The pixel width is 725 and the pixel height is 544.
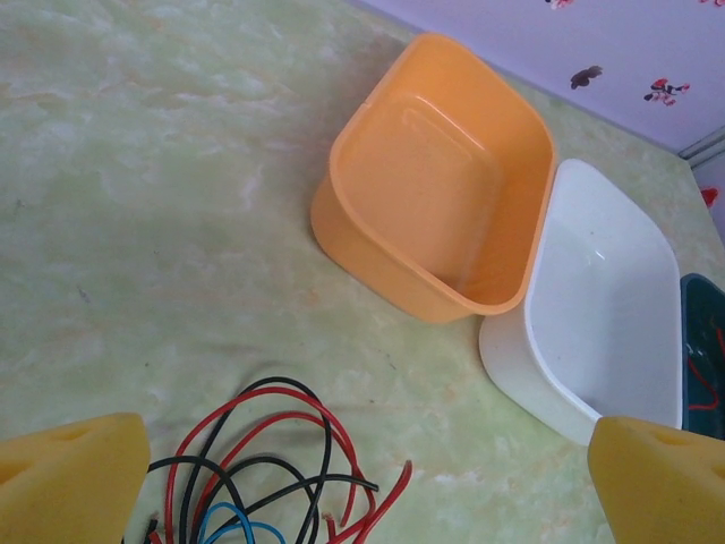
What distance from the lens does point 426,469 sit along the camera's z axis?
29.1cm

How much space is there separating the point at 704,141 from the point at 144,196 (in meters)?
0.861

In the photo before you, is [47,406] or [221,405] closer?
[47,406]

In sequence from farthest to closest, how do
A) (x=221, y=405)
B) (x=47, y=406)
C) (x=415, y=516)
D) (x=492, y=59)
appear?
(x=492, y=59)
(x=415, y=516)
(x=221, y=405)
(x=47, y=406)

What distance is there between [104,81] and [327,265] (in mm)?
191

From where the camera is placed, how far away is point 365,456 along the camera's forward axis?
0.275 m

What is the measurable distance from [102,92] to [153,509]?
252 mm

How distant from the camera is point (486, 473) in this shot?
31.1 centimetres

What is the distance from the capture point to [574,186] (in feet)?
1.431

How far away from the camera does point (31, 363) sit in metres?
0.214

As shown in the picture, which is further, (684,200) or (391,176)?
(684,200)

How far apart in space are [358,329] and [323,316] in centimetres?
2.7

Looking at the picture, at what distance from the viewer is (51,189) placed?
24.9cm

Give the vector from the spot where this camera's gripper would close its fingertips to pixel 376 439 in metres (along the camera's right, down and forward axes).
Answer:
(0.008, 0.077, 0.187)

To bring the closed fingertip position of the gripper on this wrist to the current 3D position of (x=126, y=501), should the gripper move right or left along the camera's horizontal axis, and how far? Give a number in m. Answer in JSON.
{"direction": "left", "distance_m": 0.048}

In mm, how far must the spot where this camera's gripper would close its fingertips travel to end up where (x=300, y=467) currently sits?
183

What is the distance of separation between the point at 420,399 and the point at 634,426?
235mm

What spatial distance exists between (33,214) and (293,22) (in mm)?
280

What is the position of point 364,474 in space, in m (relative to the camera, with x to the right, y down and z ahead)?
(0.001, 0.123, 0.270)

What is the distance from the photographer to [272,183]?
1.054 ft

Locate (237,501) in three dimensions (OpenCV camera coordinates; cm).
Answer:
(-5.8, 10.6, 20.3)

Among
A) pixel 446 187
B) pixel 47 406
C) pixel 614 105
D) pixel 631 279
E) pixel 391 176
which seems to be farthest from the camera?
pixel 614 105

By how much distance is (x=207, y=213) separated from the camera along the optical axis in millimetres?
288

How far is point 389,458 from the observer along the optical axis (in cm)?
28.1

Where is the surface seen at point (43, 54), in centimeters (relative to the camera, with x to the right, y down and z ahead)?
(-20.1, -13.6, 27.8)

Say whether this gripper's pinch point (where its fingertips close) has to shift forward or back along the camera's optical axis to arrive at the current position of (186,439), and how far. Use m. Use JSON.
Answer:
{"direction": "forward", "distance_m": 0.128}

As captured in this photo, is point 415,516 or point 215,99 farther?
point 215,99
